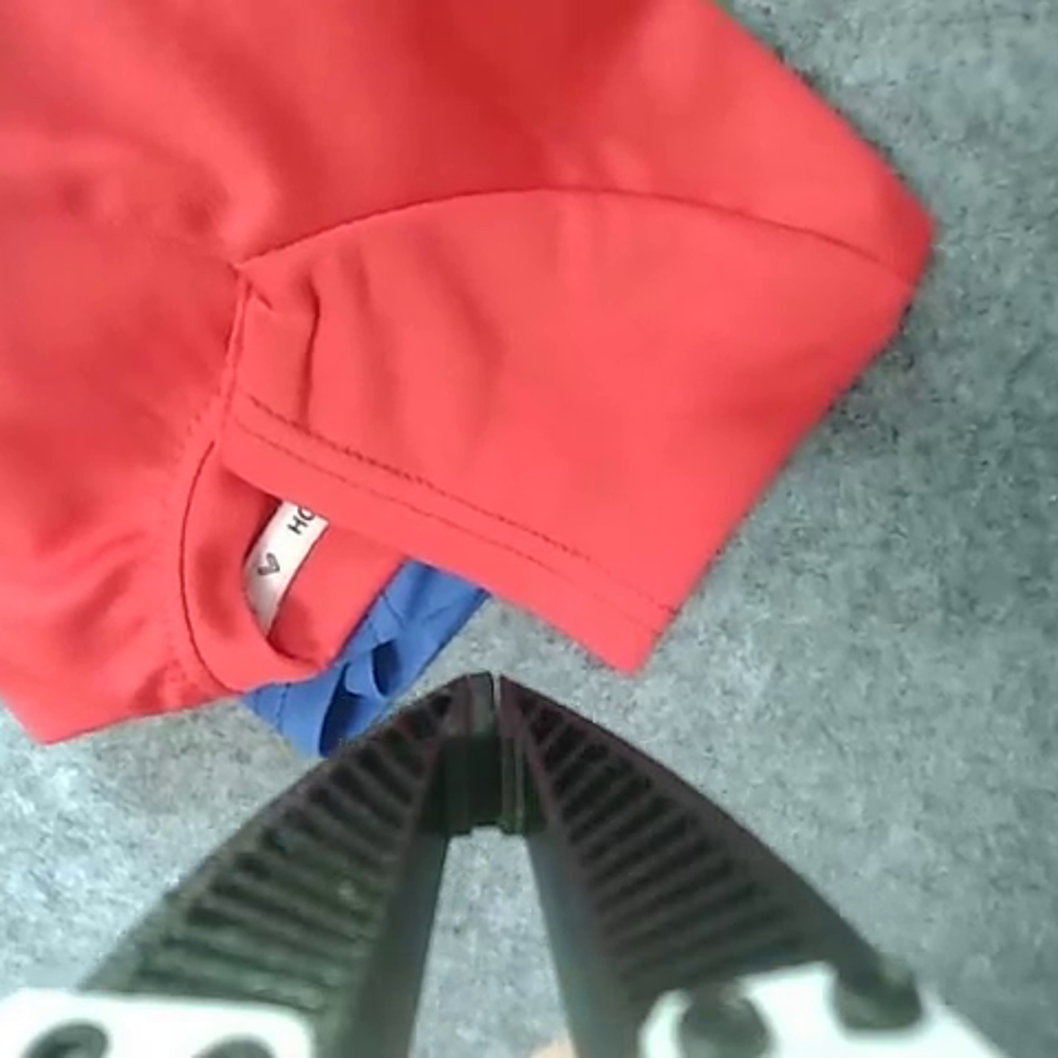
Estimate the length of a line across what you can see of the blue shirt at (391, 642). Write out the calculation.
True span ≈ 5.3 cm
Edges: (283, 732), (465, 582)
Apparent span = √((465 − 283)² + (732 − 582)²) = 236 px
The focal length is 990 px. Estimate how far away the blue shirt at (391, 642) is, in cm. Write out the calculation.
Depth = focal length × true span / apparent span = 990 × 5.3 / 236 = 22.2 cm
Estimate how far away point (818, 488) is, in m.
0.217
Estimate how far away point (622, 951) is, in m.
0.081
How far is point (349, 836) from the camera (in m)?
0.099
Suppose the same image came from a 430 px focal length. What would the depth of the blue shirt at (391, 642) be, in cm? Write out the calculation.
Depth = focal length × true span / apparent span = 430 × 5.3 / 236 = 9.7 cm
